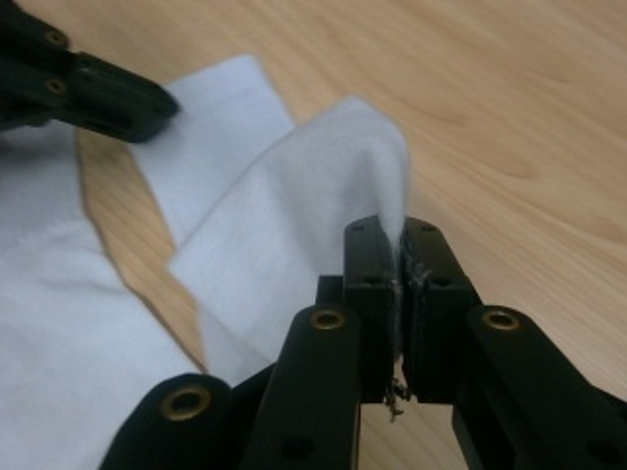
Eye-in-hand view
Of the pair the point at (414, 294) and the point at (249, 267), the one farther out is the point at (249, 267).
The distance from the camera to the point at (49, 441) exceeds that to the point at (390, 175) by 0.035 metres.
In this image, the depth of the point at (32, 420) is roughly 0.148 metres.
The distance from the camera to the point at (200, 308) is 0.169 metres.
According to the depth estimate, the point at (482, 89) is 0.214 metres from the camera.
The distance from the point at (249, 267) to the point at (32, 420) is 0.087 metres.
